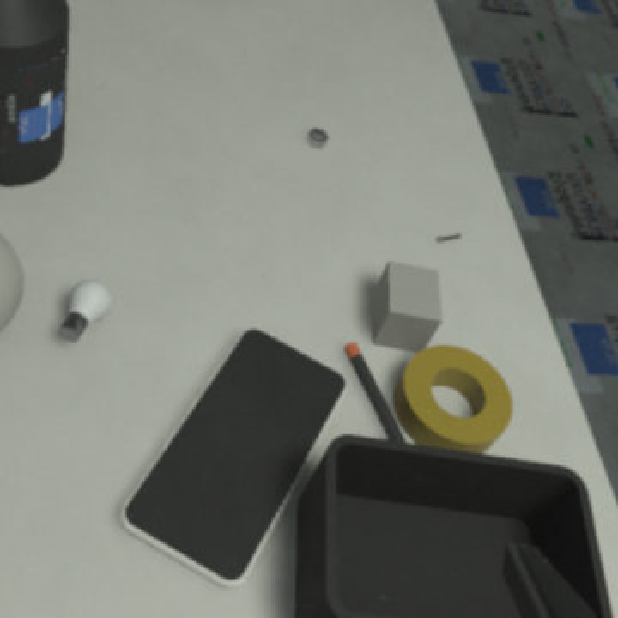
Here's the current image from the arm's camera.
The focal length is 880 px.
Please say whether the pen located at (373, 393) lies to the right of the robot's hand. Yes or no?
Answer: Yes.
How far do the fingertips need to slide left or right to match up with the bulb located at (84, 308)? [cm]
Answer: left: 7.4
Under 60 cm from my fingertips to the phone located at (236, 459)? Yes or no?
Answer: Yes.
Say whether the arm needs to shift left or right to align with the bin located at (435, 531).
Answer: right
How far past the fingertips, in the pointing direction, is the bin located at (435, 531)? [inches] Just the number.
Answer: 11.9
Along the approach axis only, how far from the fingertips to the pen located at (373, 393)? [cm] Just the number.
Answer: 36.1
